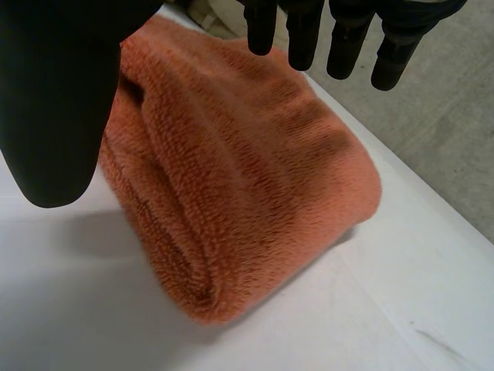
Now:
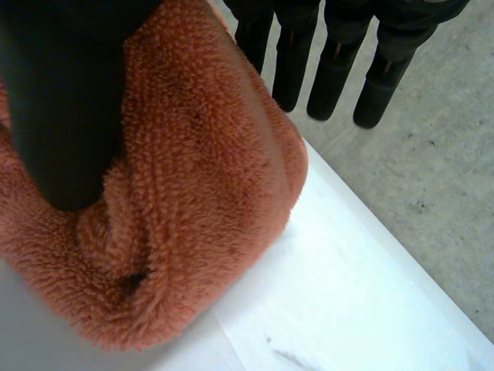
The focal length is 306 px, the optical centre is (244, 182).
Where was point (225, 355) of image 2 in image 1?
[391, 331]
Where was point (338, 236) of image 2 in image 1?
[433, 239]
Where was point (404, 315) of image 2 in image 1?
out of view
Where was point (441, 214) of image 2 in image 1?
out of view
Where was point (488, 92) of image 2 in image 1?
out of view
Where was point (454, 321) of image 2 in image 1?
out of view
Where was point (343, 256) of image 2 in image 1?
[441, 256]
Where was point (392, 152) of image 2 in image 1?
[474, 149]
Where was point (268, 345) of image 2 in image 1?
[411, 325]
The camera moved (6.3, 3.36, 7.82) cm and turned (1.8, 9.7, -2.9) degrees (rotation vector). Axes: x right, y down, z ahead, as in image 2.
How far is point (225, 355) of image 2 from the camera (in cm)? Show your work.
Same point in image 1: (391, 331)
Lens distortion: small
With the camera's turn undone = (391, 331) rotated by (-1.8, -9.7, 2.9) degrees = (326, 339)
Disparity in x = 326 - 225 = 101 px
Pixels from centre = 326 - 244 = 82 px
Depth = (focal length * move right - pixels from centre * move ahead) / disparity = (306 * 6.3 - 82 * 7.82) / 101 = (1927.8 - 641.24) / 101 = 1286.56 / 101 = 12.7 cm
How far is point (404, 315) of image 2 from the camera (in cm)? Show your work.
Same point in image 1: out of view, so can't triangulate
Depth: about 29.5 cm
